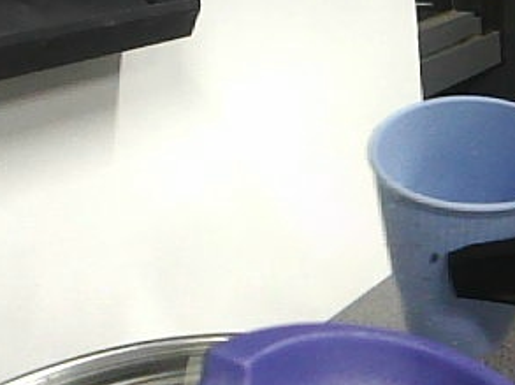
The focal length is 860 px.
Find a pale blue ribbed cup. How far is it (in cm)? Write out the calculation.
Location: (471, 167)
Endpoints: (404, 317), (497, 99)
Size in pixels = sqrt((497 - 404)^2 + (317 - 99)^2) = 237 px
Physical size ≈ 11.0 cm
Depth = focal length * physical size / size in pixels = 860 * 11.0 / 237 = 39.9 cm
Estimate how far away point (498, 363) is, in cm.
73.9
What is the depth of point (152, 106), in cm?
60.6
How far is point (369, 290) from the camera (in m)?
0.889
